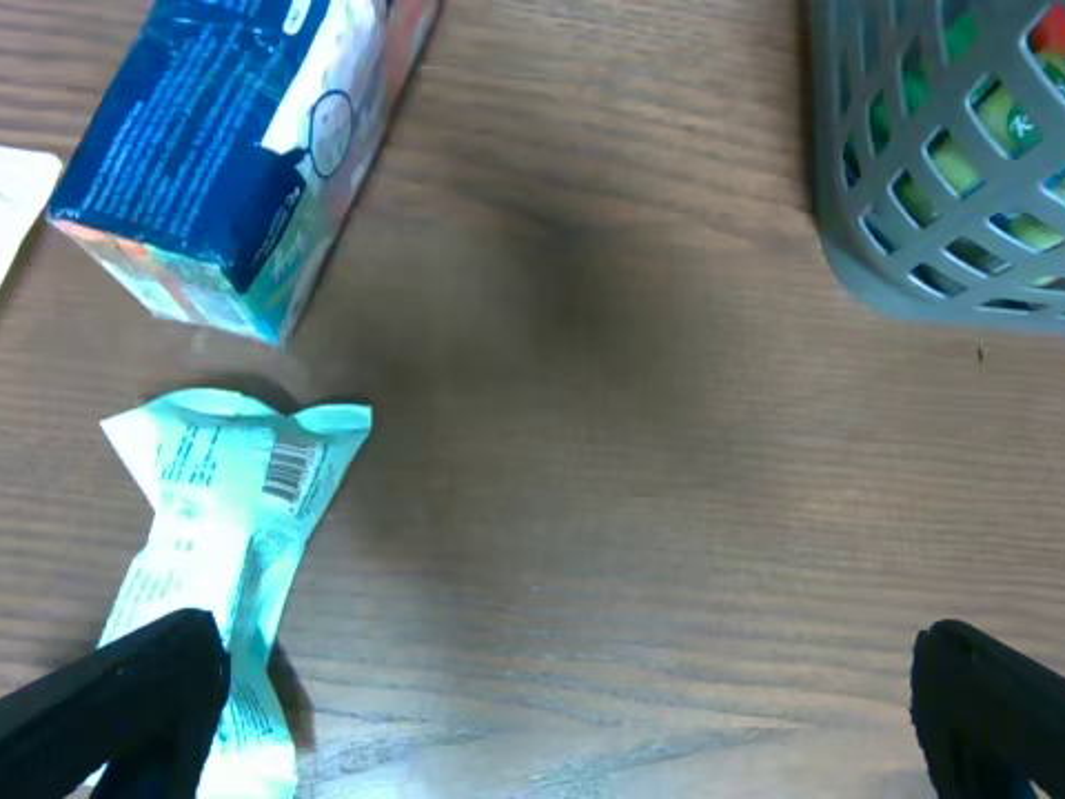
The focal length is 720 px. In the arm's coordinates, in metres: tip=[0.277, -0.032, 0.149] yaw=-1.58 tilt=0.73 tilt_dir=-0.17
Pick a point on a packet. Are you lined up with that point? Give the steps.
Packet: at (236, 467)
Where the gripper would land if lowered vertically: (498, 619)
Offset right in the image ≈ -0.081 m
Offset up in the image ≈ 0.044 m
Image right, in the arm's axes = (cos(yaw), sin(yaw)) = (cos(-1.58), sin(-1.58)) = (-0.009, -1.000)
Image up, in the arm's axes = (-sin(yaw), cos(yaw)) = (1.000, -0.009)
Move = offset right * image right + offset up * image up = -0.081 * (-0.009, -1.000) + 0.044 * (1.000, -0.009) = (0.045, 0.081) m
Target = tip + move = (0.277, -0.032) + (0.045, 0.081) = (0.322, 0.049) m
Length of the move = sqrt(0.045^2 + 0.081^2) = 0.093 m
Lined up (within 0.02 m)? 0.093 >= 0.02, so no
